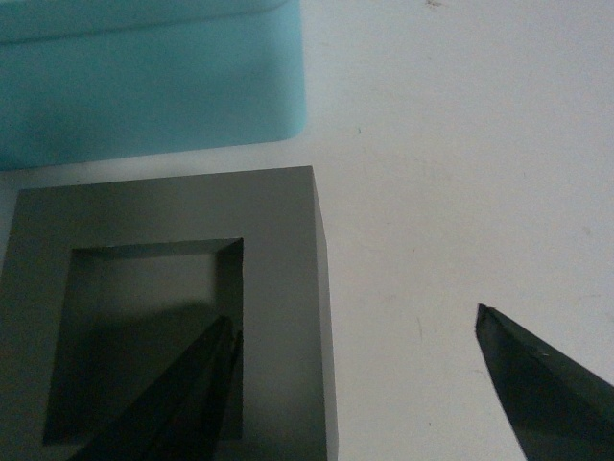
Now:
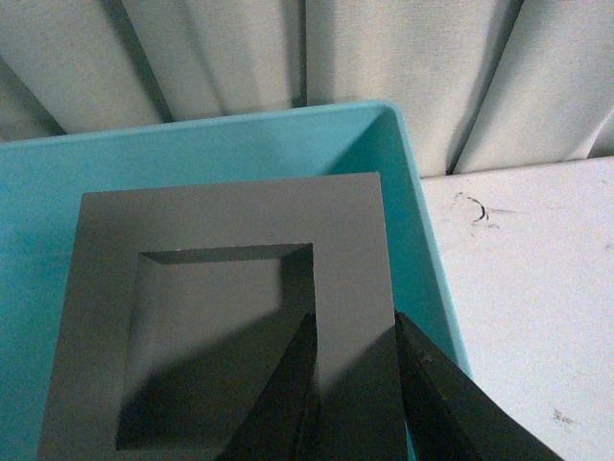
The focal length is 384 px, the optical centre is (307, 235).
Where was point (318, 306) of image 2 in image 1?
moved
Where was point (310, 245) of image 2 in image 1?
moved
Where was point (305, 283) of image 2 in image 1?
moved
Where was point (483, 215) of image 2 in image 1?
out of view
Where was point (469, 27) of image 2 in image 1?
out of view
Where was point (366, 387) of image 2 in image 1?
moved
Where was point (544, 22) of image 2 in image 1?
out of view
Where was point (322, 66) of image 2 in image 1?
out of view
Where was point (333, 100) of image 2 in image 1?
out of view
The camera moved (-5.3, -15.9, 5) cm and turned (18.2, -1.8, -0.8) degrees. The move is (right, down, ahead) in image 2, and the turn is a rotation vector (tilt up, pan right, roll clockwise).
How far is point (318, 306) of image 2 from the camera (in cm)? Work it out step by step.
In image 1: it moved, so can't triangulate
Depth by eye ≈ 9.0 cm
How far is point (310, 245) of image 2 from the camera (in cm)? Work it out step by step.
In image 1: it moved, so can't triangulate
Depth by eye ≈ 9.8 cm
